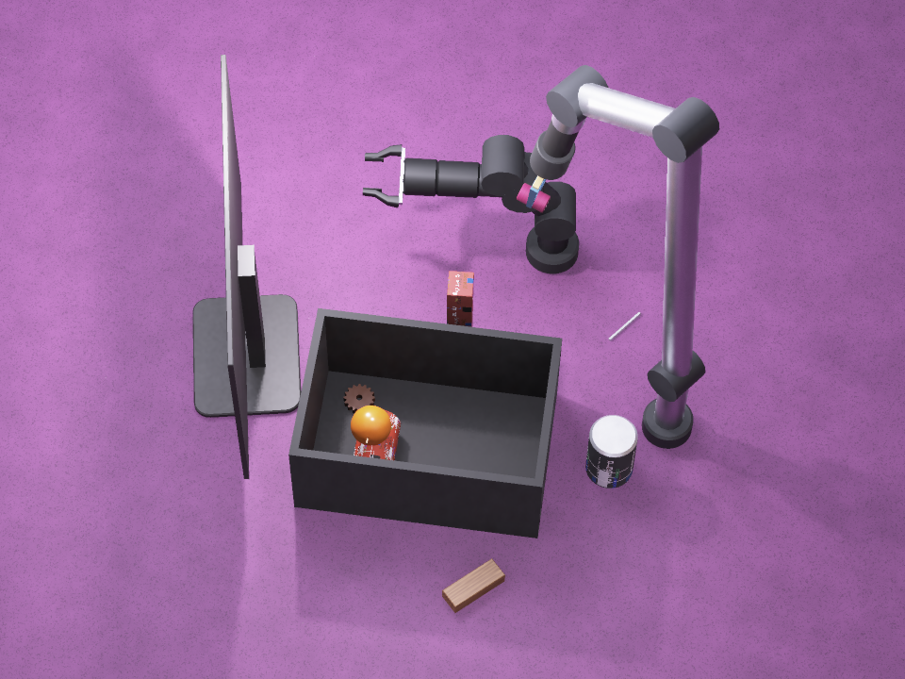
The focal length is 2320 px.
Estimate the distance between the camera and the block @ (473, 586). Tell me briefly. Estimated at 11.5 ft.
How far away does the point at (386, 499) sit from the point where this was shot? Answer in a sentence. It's 11.6 ft away.
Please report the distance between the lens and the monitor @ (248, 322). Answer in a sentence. It's roughly 11.8 ft from the lens.
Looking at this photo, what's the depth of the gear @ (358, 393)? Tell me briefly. Approximately 12.1 ft.
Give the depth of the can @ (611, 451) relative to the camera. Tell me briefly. 11.6 ft or so.
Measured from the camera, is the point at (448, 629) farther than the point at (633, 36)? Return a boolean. false
